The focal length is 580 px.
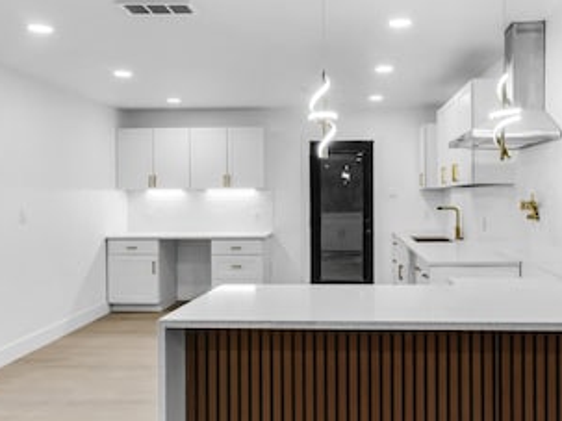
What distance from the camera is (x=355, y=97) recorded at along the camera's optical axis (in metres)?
6.15

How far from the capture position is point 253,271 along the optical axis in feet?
21.8

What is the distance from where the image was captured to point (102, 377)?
441 centimetres

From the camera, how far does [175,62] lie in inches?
183

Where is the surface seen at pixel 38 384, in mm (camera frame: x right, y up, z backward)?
(-1690, -1221, -4278)

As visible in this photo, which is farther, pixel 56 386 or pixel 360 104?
pixel 360 104

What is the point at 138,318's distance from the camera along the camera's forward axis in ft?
21.1

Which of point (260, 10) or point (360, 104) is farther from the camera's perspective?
point (360, 104)

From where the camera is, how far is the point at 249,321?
2.10 meters

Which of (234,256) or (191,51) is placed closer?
(191,51)

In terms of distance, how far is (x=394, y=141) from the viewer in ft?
22.9

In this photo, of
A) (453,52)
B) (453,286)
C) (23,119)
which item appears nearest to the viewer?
(453,286)

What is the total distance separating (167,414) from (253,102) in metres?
4.77

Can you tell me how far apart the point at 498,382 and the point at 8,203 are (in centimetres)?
409

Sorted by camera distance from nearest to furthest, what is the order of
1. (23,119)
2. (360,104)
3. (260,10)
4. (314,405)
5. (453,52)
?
(314,405) → (260,10) → (453,52) → (23,119) → (360,104)

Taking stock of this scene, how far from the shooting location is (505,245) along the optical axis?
4.67 metres

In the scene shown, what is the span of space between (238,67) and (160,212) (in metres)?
3.00

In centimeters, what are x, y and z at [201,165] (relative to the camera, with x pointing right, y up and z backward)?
(-91, 53, -690)

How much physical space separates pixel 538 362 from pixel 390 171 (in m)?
4.95

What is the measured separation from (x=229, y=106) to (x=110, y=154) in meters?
1.47

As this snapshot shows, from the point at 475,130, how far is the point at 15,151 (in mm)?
3669

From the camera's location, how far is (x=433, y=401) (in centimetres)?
224

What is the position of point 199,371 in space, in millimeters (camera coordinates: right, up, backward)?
(-317, -642, -2370)
